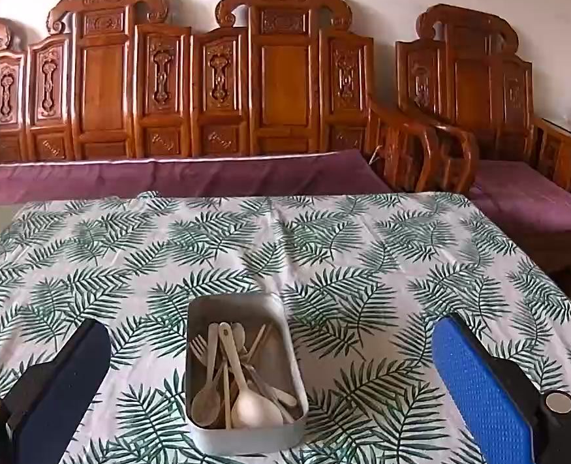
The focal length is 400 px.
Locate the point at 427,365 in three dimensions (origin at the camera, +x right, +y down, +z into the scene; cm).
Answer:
(18.5, 17.5, 48.2)

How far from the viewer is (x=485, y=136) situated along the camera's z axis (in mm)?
1548

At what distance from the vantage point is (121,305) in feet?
1.829

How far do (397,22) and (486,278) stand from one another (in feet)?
3.980

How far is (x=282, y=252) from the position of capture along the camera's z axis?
2.318ft

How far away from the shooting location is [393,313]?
574mm

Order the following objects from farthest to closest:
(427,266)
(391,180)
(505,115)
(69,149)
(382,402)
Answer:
(505,115) → (69,149) → (391,180) → (427,266) → (382,402)

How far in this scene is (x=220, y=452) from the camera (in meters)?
0.360

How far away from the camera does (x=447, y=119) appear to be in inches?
59.47

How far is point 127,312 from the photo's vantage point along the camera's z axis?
547mm

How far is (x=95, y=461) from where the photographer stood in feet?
1.098

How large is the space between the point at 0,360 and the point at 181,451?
0.287m

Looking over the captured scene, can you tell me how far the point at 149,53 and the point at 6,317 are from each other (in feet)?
3.830

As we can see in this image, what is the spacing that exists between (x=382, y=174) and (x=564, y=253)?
71.5 centimetres

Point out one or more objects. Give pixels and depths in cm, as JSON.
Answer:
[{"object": "carved wooden sofa", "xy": [156, 129], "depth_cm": 142.3}, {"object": "grey rectangular box", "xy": [245, 436], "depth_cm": 34.8}, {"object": "leaf-print tablecloth", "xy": [339, 273], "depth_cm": 65.7}]

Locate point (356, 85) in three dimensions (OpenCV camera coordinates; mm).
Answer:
(277, -558, 1454)

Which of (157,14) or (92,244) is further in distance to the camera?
(157,14)

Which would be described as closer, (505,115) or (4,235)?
(4,235)
